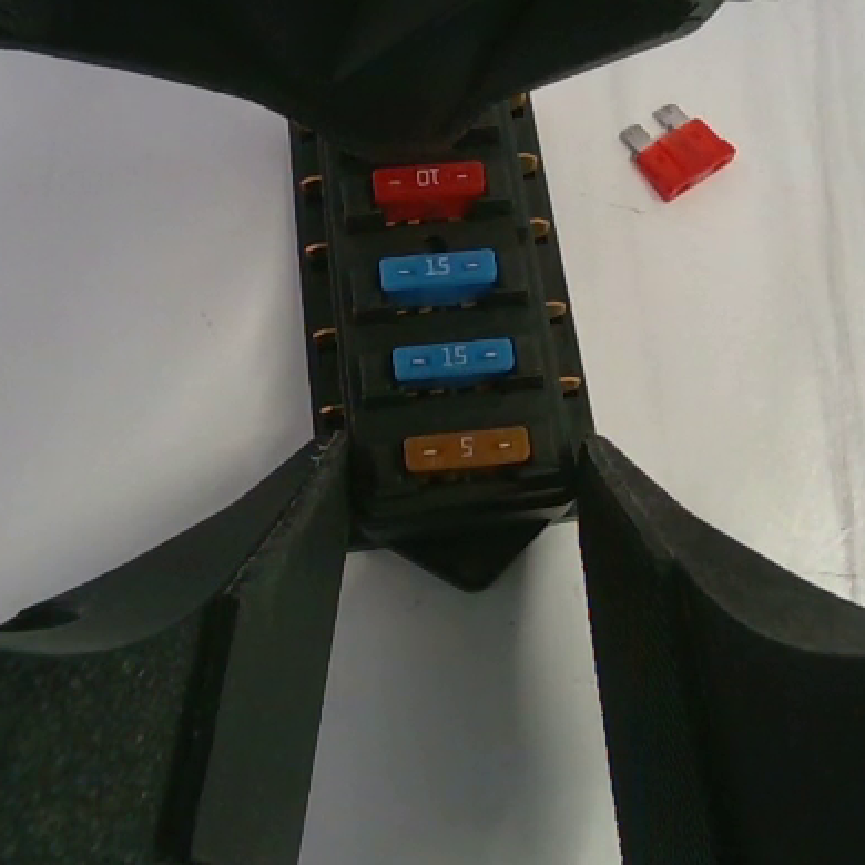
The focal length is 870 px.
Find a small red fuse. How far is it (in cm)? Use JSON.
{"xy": [688, 154], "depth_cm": 18.3}
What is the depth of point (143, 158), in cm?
18.6
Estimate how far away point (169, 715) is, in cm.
6.7
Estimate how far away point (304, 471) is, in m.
0.122
